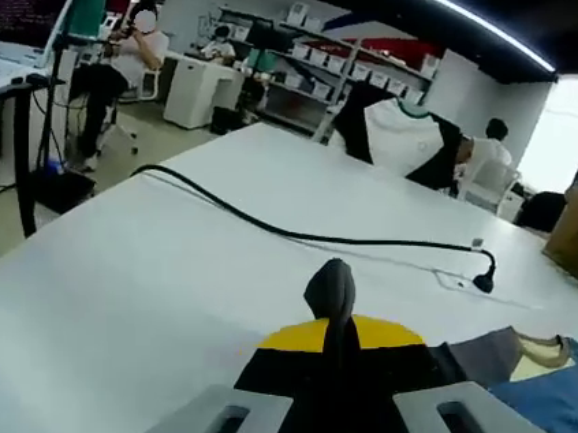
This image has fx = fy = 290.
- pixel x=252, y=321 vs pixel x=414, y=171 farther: pixel x=414, y=171
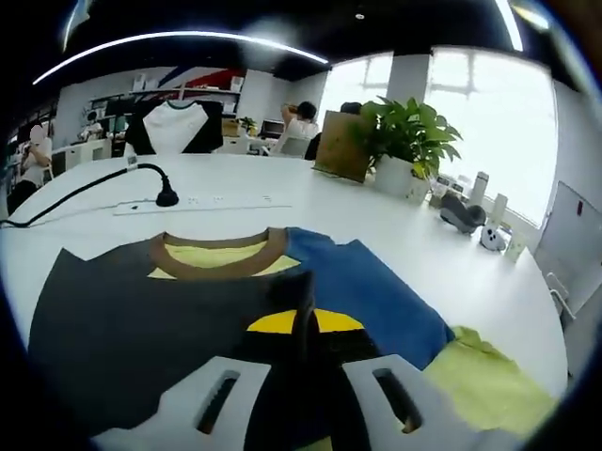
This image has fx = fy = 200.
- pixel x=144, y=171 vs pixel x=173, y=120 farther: pixel x=173, y=120
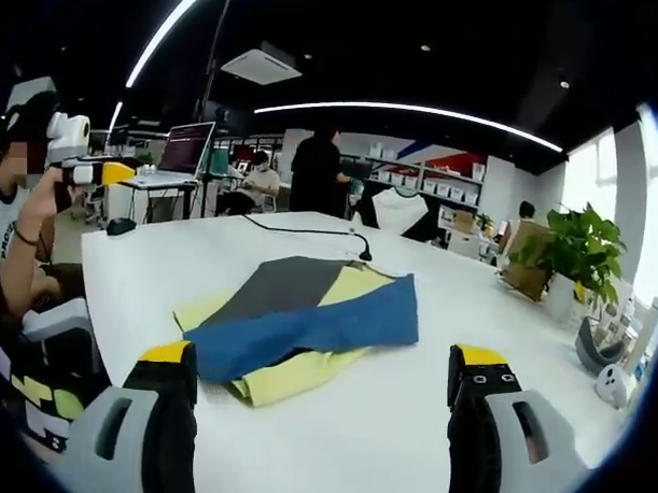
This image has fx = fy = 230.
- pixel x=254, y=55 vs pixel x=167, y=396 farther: pixel x=254, y=55
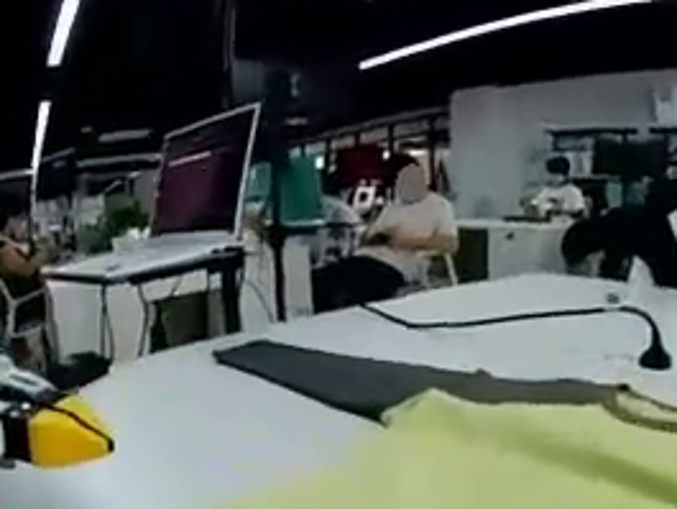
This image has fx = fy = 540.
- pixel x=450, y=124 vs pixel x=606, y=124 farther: pixel x=450, y=124
